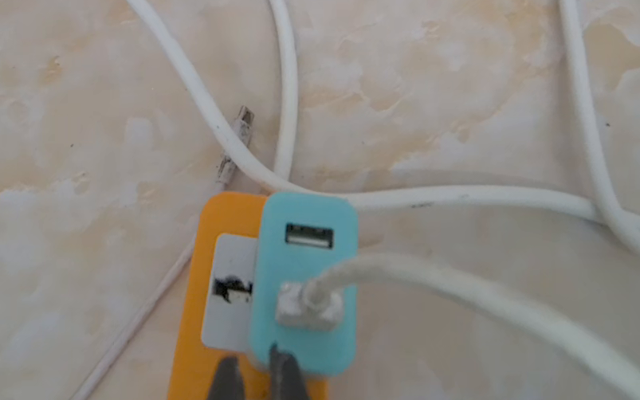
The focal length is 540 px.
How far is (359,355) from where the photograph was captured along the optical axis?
210 millimetres

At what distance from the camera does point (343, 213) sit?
141 mm

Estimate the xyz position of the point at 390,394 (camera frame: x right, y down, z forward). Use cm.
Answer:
(2.2, 6.1, 20.8)

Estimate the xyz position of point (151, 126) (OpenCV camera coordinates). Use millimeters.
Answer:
(-76, -31, 230)

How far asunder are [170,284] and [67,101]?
0.308 feet

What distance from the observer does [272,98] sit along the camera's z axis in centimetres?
23.9

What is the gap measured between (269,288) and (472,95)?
0.150 meters

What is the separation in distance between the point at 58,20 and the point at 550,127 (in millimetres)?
234

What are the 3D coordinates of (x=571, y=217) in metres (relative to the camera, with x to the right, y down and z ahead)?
(0.098, 0.004, 0.232)

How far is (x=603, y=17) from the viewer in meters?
0.263

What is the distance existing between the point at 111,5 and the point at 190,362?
0.566 feet

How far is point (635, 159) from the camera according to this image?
24.1 centimetres

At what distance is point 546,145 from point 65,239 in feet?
0.669

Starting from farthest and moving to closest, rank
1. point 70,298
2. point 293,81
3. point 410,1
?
point 410,1 > point 293,81 > point 70,298

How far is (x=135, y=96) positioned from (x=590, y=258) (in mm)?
197

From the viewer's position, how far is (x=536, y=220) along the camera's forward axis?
230 mm

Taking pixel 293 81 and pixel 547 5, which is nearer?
pixel 293 81

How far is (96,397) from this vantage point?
19.9 cm

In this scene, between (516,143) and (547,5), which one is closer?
(516,143)

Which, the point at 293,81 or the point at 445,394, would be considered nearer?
the point at 445,394

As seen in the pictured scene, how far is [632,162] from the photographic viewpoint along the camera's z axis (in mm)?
241

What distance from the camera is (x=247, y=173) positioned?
221 millimetres

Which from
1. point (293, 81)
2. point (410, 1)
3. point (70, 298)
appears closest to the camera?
point (70, 298)
